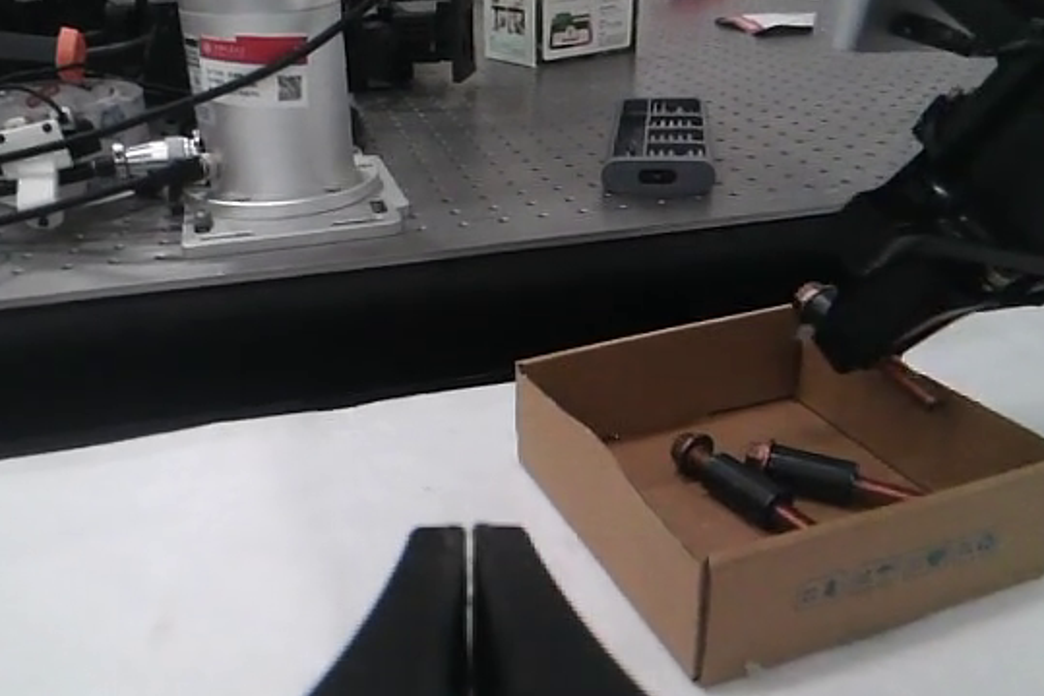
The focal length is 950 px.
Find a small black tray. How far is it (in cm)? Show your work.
Pixel: (663, 144)
Edge pixels: (613, 149), (707, 149)
Size in pixels = 707 - 613 = 94 px
True size ≈ 5.9 cm
Distance = focal length × true size / size in pixels = 950 × 5.9 / 94 = 59.6 cm
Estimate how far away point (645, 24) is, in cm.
121.8
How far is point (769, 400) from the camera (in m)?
0.466
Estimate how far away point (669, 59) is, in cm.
99.7
